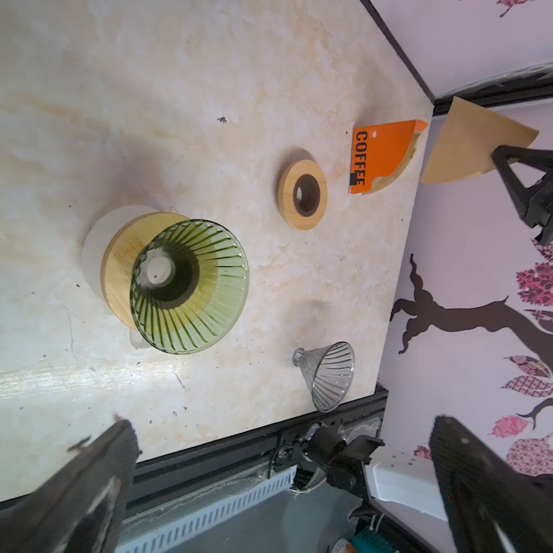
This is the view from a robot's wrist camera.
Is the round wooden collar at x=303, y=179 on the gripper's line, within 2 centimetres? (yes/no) no
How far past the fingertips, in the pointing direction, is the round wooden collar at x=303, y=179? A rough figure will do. ~41 centimetres
